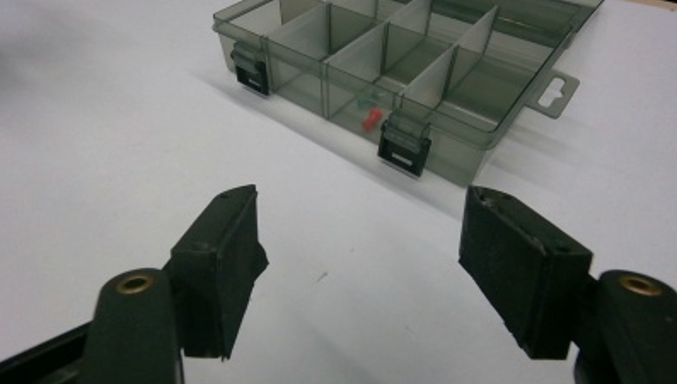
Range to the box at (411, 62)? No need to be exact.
I'd say 245 millimetres.
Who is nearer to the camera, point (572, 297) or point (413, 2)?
Point (572, 297).
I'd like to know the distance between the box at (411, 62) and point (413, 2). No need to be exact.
My estimate is 45 millimetres.
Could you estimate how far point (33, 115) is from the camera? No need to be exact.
I'd say 242 millimetres.
